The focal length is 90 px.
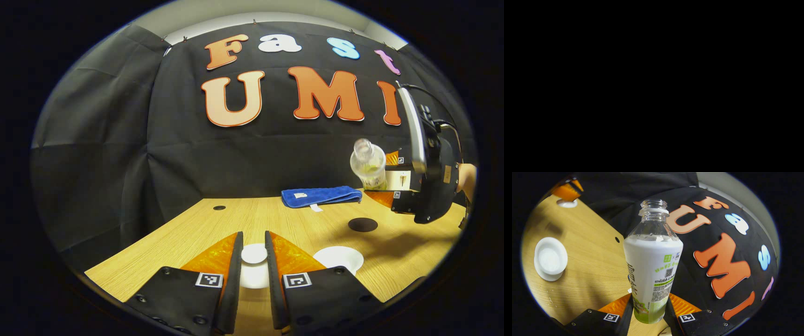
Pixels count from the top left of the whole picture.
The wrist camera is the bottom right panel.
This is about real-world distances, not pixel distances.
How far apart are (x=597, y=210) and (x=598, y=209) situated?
0.049 feet

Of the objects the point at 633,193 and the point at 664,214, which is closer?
the point at 664,214

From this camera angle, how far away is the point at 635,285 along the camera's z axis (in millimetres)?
79

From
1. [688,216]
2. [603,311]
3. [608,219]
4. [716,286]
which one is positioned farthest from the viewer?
[608,219]

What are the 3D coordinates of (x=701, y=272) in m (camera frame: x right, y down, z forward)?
(0.236, 0.107, 0.416)

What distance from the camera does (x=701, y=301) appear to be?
0.355 m

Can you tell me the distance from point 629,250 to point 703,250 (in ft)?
1.560

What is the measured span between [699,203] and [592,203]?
3.421 ft

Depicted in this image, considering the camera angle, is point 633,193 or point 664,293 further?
point 633,193

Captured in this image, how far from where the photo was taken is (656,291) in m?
0.077

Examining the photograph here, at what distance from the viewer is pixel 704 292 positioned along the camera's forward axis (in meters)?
0.369

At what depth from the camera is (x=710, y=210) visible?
53.5cm

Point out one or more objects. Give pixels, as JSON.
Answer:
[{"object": "lid", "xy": [566, 204]}]

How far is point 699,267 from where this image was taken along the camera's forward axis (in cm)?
42.7

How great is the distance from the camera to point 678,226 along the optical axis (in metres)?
0.540

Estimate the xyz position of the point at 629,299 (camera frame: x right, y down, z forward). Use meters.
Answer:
(-0.041, 0.075, 0.107)

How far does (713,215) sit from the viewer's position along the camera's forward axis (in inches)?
20.03

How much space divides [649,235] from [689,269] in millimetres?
430
